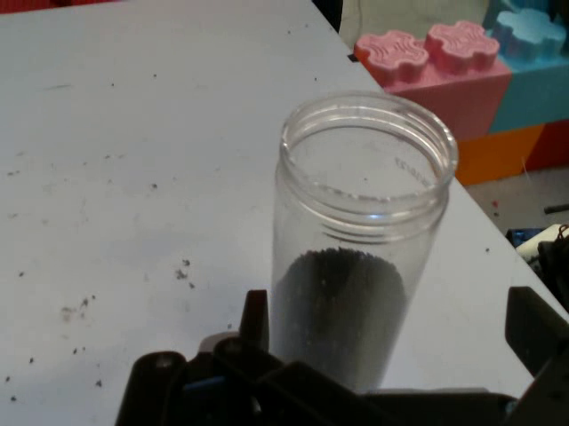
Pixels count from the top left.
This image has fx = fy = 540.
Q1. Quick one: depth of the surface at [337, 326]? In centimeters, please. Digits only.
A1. 22.7

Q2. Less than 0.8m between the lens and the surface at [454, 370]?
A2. Yes

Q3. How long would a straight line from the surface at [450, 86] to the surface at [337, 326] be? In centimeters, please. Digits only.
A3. 88.6

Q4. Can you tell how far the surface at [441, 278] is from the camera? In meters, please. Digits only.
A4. 0.378

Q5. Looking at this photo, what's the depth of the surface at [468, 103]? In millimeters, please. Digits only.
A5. 1060

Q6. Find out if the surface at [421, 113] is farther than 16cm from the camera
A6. Yes

